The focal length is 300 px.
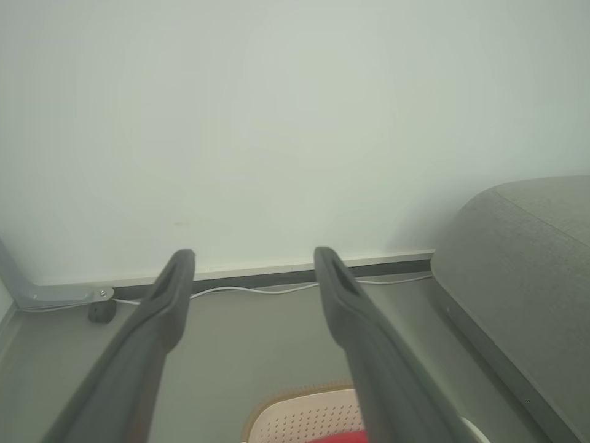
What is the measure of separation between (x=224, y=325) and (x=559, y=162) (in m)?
0.928

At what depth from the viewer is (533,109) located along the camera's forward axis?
703mm

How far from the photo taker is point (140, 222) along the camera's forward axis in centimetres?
62.1

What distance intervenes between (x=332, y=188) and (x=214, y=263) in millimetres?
335

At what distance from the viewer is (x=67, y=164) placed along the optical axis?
0.517 metres

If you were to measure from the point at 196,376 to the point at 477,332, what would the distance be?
56.3cm

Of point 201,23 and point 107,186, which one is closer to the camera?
point 201,23

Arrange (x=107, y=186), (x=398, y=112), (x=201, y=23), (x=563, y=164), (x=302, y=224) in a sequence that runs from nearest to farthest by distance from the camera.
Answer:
(x=201, y=23) → (x=107, y=186) → (x=398, y=112) → (x=302, y=224) → (x=563, y=164)

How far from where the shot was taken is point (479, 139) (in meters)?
0.715

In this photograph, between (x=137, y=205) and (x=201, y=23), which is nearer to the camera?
(x=201, y=23)

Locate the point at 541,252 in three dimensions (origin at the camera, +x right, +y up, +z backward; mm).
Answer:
(384, -49, -497)

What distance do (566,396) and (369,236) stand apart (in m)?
0.467

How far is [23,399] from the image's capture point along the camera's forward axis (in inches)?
18.85

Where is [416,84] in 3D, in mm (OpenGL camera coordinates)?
(233, 262, -608)

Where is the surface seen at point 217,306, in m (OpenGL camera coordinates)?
(-0.189, -0.210, -0.724)

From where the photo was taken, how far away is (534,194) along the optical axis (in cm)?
57.0

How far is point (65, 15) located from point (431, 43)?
1.988 ft

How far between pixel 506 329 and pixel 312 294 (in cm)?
40.4

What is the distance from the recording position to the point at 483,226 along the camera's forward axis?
1.970 feet

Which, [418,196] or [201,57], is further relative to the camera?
[418,196]

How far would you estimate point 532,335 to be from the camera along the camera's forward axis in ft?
1.637

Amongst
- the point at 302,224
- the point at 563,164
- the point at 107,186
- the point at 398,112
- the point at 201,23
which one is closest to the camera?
the point at 201,23

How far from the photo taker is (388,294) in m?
0.824
